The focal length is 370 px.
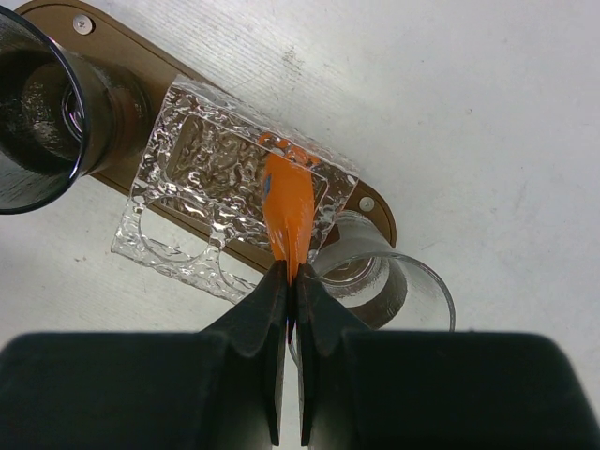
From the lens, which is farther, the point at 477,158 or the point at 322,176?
the point at 477,158

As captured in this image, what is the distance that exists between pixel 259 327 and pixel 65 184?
120 millimetres

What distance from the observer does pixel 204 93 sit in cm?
17.8

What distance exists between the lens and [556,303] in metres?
0.338

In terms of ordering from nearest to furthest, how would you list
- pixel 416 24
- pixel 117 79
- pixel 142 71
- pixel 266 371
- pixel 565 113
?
pixel 266 371 < pixel 117 79 < pixel 142 71 < pixel 416 24 < pixel 565 113

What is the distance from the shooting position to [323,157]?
183mm

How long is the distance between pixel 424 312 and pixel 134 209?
0.161m

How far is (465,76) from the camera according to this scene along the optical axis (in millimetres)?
275

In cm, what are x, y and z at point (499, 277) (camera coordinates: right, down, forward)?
(18.0, 4.8, 32.8)

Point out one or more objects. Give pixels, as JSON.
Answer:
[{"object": "clear holder", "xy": [188, 159]}]

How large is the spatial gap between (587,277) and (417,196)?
18.2cm

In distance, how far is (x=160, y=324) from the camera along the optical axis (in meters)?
0.328

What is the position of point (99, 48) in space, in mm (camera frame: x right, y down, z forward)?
(-128, -113, 235)

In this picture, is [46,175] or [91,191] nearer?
[46,175]

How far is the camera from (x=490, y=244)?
0.317 m

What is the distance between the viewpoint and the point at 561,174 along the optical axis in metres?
0.301

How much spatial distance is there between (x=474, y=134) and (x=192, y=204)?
22.6cm

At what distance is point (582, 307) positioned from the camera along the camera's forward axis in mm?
341
